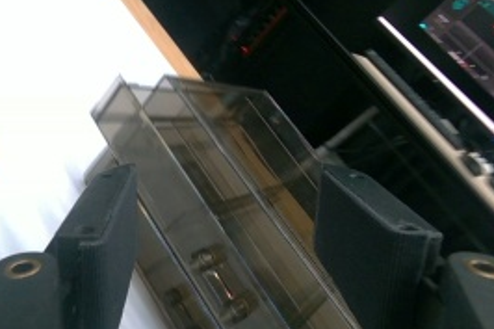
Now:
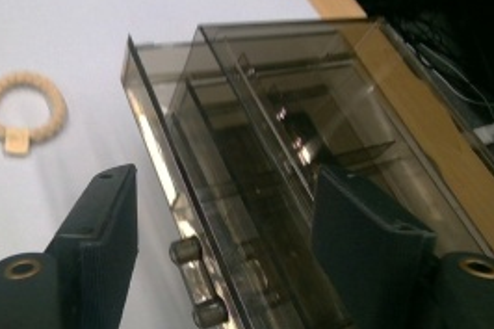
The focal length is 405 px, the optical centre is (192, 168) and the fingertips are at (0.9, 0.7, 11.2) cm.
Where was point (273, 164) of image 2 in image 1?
[232, 193]
